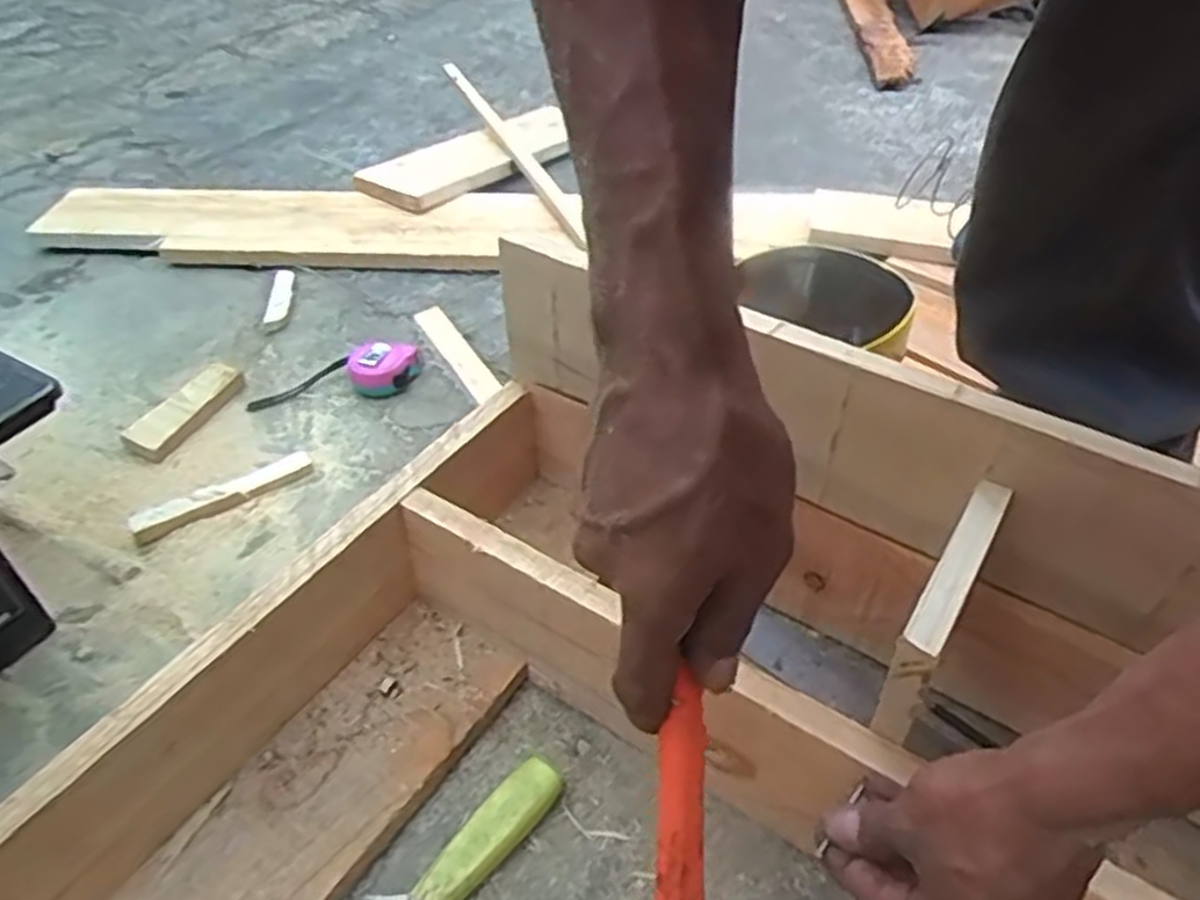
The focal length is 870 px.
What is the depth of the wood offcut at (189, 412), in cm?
79.7
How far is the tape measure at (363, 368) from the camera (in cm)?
83.3
